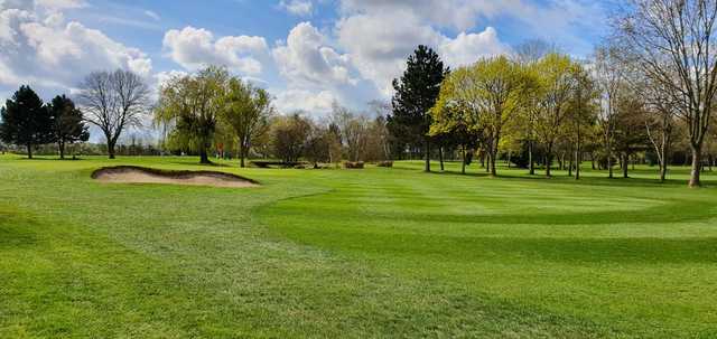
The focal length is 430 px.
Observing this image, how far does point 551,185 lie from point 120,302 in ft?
121

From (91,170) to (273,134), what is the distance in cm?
4975

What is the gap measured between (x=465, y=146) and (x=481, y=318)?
60763mm

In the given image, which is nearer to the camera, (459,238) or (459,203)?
(459,238)

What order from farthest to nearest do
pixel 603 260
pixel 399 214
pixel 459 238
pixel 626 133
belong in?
pixel 626 133, pixel 399 214, pixel 459 238, pixel 603 260

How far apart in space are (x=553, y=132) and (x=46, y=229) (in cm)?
5114

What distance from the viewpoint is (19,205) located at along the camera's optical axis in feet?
41.7

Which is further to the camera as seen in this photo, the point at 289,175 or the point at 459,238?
the point at 289,175

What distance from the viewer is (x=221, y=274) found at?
24.1 feet

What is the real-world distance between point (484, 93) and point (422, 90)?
438 inches

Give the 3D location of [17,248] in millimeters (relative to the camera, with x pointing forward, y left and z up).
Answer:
(8008, 6345, -1479)

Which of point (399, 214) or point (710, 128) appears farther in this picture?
point (710, 128)

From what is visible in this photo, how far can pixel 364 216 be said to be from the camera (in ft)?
47.5

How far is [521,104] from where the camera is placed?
4906 centimetres

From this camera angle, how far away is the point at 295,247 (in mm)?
9586

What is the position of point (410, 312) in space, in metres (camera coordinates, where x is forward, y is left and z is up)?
(5.93, -0.72, -1.98)

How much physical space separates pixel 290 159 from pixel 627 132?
50.6m

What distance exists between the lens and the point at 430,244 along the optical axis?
10.4 meters

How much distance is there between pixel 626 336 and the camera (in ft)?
17.5

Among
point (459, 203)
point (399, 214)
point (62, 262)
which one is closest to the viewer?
point (62, 262)

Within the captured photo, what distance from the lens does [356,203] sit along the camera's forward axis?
59.2ft

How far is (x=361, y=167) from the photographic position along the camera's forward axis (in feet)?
211

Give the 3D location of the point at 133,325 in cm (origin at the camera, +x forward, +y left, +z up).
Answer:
(512, 267, -185)
